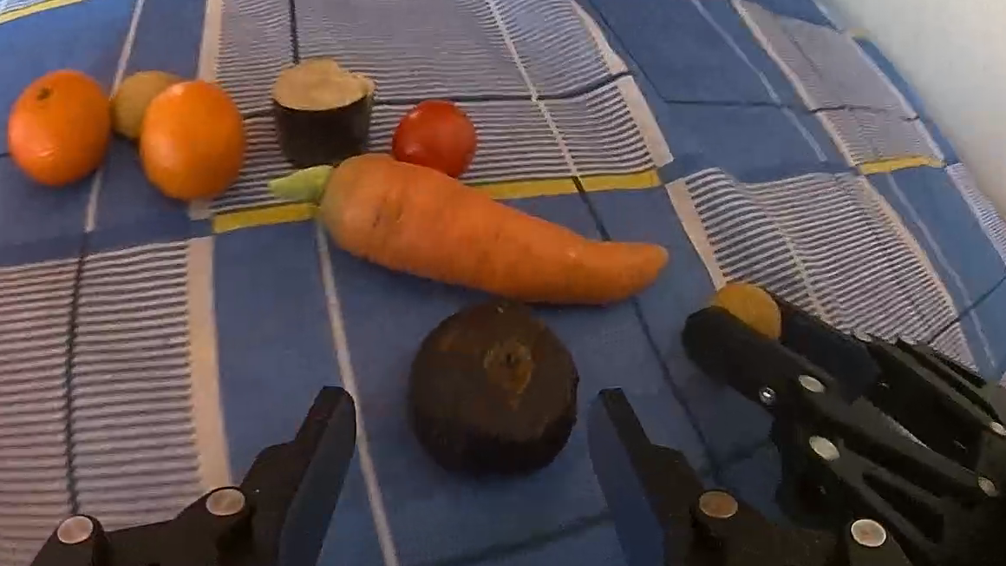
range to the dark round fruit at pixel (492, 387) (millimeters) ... 119
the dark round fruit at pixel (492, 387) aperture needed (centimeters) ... 4.0
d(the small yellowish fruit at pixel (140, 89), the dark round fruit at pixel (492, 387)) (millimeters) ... 148
